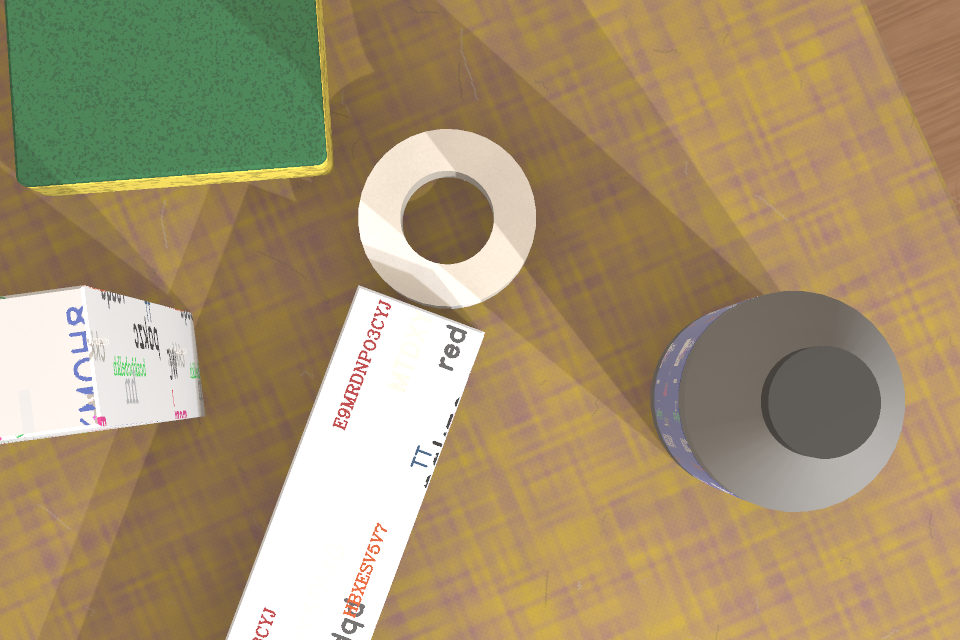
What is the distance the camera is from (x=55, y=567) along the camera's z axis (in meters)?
0.634

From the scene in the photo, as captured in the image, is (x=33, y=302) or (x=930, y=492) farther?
(x=930, y=492)

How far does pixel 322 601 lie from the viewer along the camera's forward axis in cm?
59.6

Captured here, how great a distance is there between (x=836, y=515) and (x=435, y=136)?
192mm

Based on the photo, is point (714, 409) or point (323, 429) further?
point (323, 429)

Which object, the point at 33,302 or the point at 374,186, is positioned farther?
the point at 374,186

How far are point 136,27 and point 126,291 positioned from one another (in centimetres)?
9.4

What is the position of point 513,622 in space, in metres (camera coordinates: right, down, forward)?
(0.012, 0.105, 0.633)

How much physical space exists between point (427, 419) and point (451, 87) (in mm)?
122

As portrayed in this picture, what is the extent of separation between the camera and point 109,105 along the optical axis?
0.605 meters

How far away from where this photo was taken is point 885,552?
634 mm

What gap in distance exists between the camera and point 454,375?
0.598m

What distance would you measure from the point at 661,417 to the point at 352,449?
0.336ft

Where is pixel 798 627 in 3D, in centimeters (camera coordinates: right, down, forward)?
(11.1, 10.7, 63.3)

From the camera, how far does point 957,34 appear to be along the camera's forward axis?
1578 mm

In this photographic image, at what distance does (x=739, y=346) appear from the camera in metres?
0.517

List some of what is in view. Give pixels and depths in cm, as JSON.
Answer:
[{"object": "bottle", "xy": [780, 400], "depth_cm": 48.3}]

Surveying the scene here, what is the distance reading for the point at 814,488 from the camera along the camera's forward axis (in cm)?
51.7
